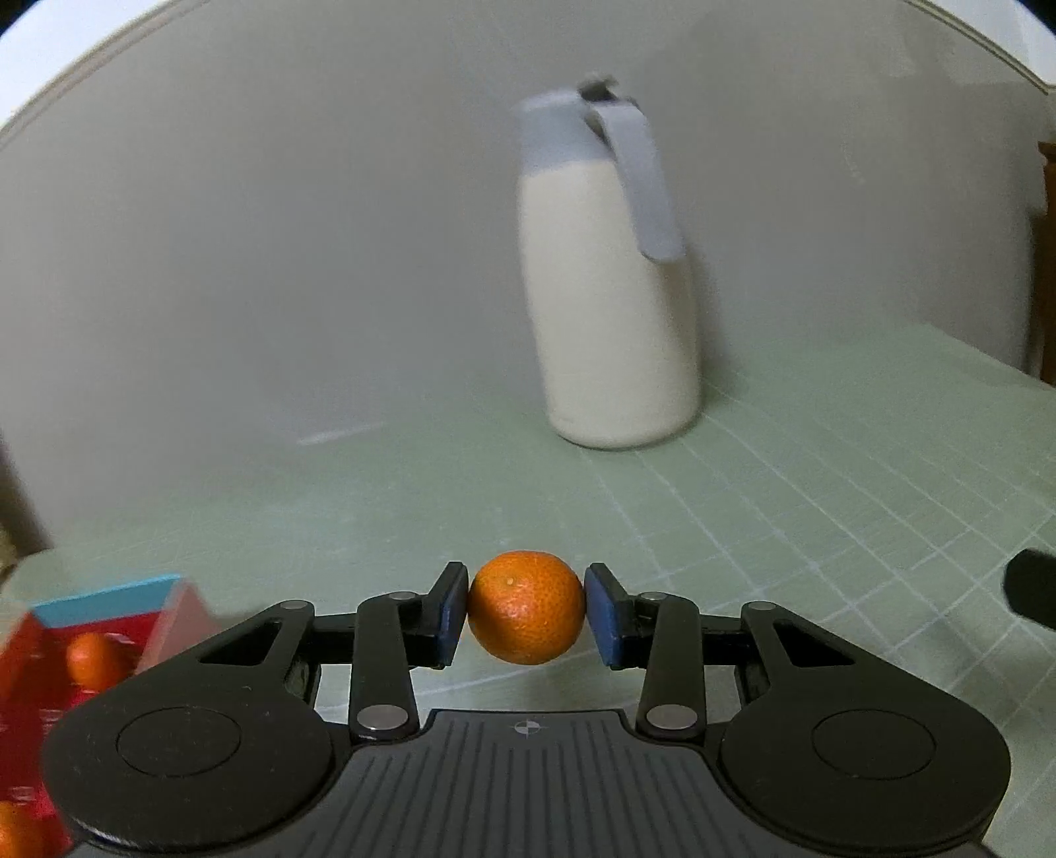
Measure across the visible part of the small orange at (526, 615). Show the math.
Actual size ≈ 3.5 cm
Opposite edges: (524, 665), (529, 551)
Apparent size = √((529 − 524)² + (665 − 551)²) = 114 px
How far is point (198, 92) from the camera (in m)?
0.296
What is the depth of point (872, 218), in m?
0.445
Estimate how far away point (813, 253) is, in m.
0.455
